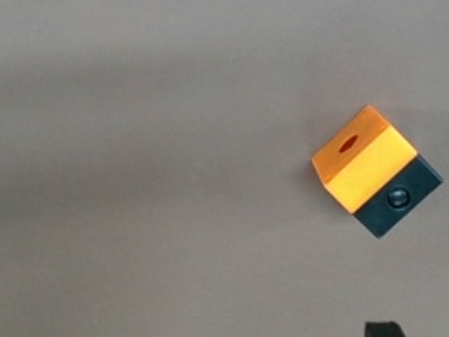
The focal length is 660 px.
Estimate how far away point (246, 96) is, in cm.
58.1
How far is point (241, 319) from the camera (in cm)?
62.7
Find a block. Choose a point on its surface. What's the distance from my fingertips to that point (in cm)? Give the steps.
Where the fingertips would meet: at (170, 336), depth ≈ 16.4 cm
Block: at (371, 168), depth ≈ 51.8 cm
Forward = object depth − fingertip depth = 51.8 − 16.4 = 35.4 cm
Right of the fingertips ≈ 13.4 cm
Down from the fingertips ≈ -0.2 cm
Straight-line distance = √(forward² + right² + down²) = √(35.4² + 13.4² + (-0.2)²) = 37.9 cm
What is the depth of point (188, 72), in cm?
57.7
